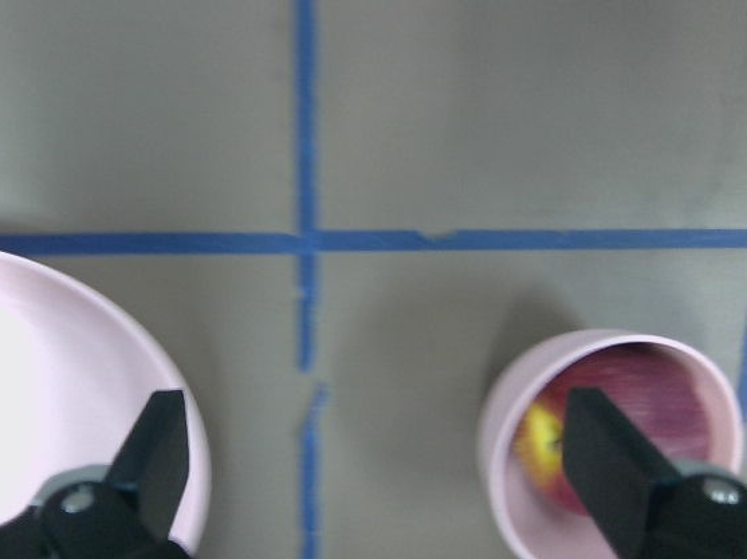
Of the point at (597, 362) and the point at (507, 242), the point at (507, 242) is lower.
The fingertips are 0.137 m off the work surface.
